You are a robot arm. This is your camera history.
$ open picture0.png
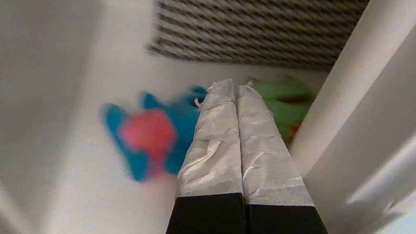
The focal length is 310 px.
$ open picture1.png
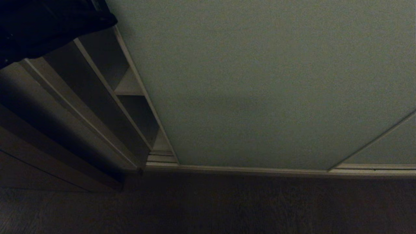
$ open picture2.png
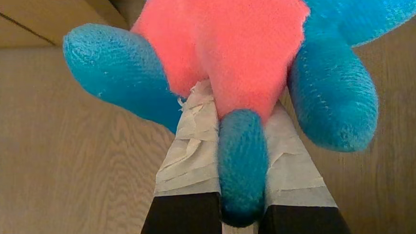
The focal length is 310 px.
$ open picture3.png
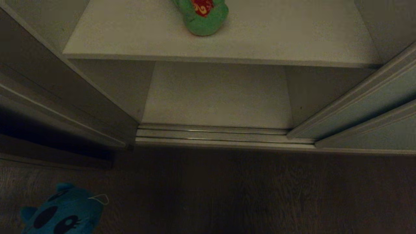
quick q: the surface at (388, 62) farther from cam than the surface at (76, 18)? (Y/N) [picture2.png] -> Y
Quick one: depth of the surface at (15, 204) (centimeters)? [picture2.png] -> It's 63.5 centimeters away.
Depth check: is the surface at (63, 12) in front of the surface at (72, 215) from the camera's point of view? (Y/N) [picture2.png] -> Y
